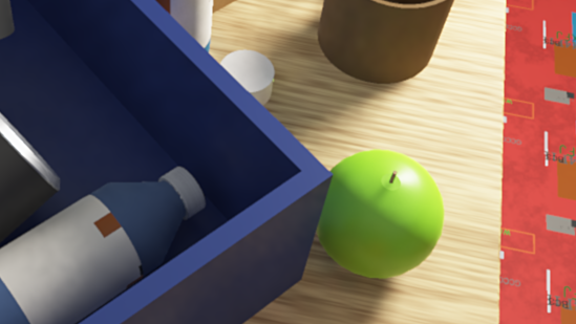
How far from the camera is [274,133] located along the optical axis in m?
0.41

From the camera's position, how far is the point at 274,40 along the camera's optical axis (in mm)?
605

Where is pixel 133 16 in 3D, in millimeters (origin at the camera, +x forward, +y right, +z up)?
(457, -89, 84)

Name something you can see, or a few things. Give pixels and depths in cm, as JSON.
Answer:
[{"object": "bottle", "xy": [80, 259], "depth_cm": 42.3}]

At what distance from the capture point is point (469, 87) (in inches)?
23.62

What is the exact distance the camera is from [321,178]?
39.5 cm

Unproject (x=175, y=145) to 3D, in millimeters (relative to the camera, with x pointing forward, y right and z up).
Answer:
(512, -72, 11)

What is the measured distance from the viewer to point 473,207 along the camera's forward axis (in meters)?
0.54

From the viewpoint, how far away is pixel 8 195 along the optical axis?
1.367 ft

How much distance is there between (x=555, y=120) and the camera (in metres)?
1.72

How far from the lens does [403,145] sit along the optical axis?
56.3 cm
